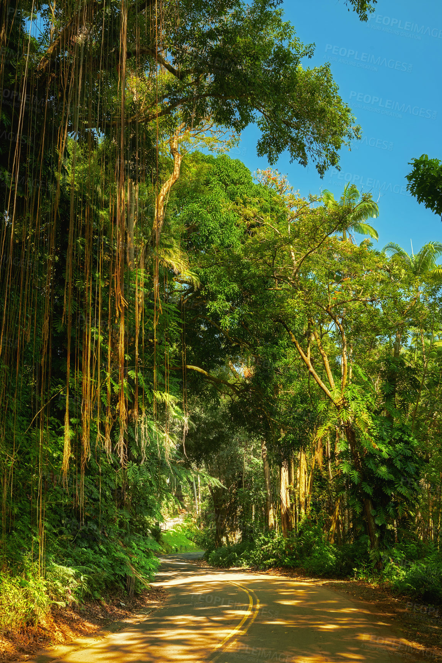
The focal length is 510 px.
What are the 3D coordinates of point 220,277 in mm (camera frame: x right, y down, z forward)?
(-10, -1457, 13641)

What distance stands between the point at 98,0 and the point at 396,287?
30.0ft

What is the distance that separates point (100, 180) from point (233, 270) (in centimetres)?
715

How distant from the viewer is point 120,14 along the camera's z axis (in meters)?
6.17

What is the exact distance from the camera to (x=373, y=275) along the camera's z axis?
1258 cm

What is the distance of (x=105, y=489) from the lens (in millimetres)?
9586

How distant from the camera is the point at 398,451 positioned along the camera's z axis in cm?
1273

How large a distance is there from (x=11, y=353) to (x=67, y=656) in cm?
350

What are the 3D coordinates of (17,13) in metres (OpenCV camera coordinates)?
(-2.37, -3.70, 5.93)

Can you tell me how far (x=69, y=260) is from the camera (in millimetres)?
4082

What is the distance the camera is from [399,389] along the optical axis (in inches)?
551

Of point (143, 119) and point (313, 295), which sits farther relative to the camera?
point (313, 295)

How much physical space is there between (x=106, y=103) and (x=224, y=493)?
23.0 meters

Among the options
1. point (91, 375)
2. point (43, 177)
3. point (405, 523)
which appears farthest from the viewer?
point (405, 523)

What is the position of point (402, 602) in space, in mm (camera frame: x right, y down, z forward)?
(3304, 4925, 9250)

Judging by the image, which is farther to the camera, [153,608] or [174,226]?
[174,226]

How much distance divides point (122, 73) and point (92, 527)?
7278 mm

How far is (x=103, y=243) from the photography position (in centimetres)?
950

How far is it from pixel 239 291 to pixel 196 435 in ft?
30.9

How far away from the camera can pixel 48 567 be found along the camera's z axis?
22.5 ft

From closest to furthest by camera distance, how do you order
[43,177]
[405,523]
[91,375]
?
1. [43,177]
2. [91,375]
3. [405,523]

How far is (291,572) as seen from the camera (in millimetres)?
16047

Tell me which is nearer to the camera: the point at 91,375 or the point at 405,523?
the point at 91,375
